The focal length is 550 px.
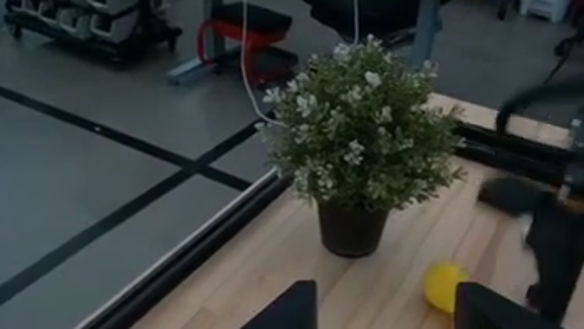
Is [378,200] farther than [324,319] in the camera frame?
No

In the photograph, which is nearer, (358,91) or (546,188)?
(358,91)

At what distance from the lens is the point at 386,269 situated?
56.8 centimetres

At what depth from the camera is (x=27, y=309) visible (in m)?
1.684

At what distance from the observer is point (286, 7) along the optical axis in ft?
12.835

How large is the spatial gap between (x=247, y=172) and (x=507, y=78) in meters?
1.962

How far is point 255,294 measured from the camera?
0.537m

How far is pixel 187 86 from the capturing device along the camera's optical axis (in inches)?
121.47

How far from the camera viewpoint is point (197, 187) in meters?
2.263

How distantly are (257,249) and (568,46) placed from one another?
3906 millimetres

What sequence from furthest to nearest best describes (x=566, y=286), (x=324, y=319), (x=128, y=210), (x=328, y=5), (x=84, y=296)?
1. (x=328, y=5)
2. (x=128, y=210)
3. (x=84, y=296)
4. (x=324, y=319)
5. (x=566, y=286)

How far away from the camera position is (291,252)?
1.939 ft

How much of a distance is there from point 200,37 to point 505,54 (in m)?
2.071

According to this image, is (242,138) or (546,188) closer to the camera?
(546,188)

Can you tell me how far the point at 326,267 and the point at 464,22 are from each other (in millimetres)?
4144

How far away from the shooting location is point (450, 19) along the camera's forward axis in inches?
171.96

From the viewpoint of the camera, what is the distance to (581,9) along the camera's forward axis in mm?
4457

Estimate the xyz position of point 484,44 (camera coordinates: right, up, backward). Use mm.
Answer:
(1389, 864, -3905)

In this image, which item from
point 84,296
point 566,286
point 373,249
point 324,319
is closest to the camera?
point 566,286

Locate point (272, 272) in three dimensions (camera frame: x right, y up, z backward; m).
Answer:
(-0.020, -0.113, -0.564)

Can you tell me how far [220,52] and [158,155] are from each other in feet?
3.446

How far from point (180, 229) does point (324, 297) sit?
155.8 centimetres

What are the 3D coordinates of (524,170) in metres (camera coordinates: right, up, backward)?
(0.323, -0.008, -0.731)
